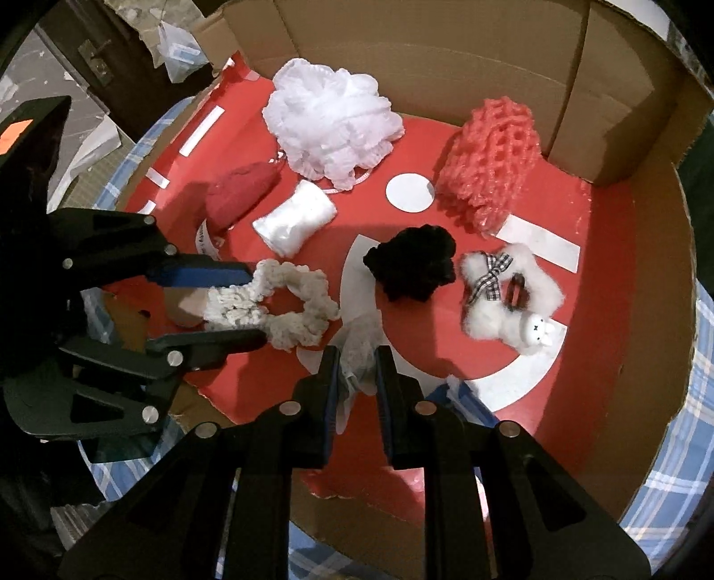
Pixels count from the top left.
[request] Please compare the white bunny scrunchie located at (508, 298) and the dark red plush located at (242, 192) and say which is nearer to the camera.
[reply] That would be the white bunny scrunchie.
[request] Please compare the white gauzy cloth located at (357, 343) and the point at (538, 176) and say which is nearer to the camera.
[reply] That would be the white gauzy cloth located at (357, 343).
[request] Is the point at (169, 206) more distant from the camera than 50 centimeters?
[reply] nope
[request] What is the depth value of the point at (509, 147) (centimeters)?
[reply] 11.2 centimeters or so.
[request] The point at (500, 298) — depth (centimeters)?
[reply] Close to 12.5 centimeters.
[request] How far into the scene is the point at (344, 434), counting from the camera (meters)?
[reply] It's about 0.130 meters away.
